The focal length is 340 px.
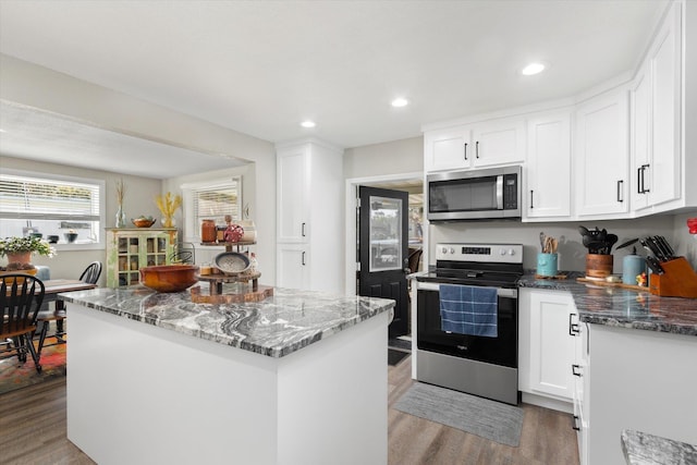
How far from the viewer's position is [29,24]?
1.72 metres

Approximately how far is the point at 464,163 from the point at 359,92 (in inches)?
46.5

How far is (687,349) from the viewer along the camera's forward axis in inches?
51.6

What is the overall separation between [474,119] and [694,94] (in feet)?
5.42

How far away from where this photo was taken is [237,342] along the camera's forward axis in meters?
1.11

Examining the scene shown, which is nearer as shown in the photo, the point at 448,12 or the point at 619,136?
the point at 448,12

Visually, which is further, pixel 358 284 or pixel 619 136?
pixel 358 284

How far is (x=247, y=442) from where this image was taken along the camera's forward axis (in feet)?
3.76

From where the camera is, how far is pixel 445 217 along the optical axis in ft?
10.2

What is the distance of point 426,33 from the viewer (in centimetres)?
179

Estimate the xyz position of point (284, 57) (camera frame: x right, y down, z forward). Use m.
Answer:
(-0.38, -1.05, 2.03)

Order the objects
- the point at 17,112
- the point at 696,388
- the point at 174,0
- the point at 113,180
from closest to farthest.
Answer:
the point at 696,388 < the point at 174,0 < the point at 17,112 < the point at 113,180

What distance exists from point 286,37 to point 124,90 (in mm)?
1444

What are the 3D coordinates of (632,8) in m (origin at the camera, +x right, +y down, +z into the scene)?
(1.34, -1.06, 1.59)

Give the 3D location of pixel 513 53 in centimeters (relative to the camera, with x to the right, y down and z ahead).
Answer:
(97, -105, 199)

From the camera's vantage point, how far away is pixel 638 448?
1.72 ft

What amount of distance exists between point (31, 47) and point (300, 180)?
2.23 meters

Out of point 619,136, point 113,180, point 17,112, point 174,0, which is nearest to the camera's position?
point 174,0

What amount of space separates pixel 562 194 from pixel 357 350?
2182 mm

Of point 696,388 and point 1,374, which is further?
point 1,374

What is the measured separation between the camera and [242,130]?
341 cm

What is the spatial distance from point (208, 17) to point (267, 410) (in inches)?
70.3

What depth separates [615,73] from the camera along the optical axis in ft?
7.29
